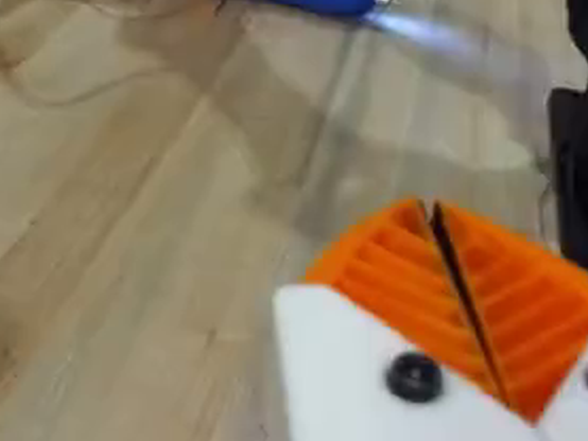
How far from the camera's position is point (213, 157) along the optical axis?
48.4 centimetres

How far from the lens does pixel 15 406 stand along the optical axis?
32.6 cm

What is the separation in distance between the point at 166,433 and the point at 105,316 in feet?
0.24

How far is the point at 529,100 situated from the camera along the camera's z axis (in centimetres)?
58.9

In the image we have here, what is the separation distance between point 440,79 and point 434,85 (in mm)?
14

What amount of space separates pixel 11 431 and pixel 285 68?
1.168 feet

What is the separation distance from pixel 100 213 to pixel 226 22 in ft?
0.88

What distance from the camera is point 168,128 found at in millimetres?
506

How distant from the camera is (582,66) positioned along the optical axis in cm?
64.5

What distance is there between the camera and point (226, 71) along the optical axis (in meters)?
0.57

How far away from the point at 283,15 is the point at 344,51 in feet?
0.25

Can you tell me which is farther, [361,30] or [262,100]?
[361,30]

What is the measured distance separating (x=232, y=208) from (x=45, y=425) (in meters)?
0.17

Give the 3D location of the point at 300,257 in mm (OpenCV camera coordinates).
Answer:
(3, 20, 423)

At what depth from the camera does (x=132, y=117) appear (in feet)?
1.67

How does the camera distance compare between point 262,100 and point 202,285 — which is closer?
point 202,285

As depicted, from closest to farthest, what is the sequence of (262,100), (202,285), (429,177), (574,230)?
(202,285), (574,230), (429,177), (262,100)

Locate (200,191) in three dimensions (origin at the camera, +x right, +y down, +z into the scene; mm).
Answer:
(-56, -17, 457)

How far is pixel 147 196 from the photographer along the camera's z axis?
44.7 cm

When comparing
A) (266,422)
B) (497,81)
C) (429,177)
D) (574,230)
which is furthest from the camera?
(497,81)

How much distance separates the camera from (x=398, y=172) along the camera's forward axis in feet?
1.62

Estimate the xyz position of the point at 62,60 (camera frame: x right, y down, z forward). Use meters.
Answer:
(-0.171, -0.118, 0.557)

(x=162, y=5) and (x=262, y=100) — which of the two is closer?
(x=262, y=100)
